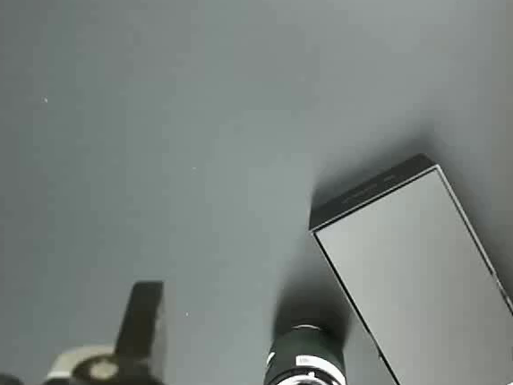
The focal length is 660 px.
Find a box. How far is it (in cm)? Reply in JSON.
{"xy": [392, 230], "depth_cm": 47.1}
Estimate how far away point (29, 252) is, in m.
0.599
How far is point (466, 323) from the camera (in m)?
0.480
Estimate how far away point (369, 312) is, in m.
0.487
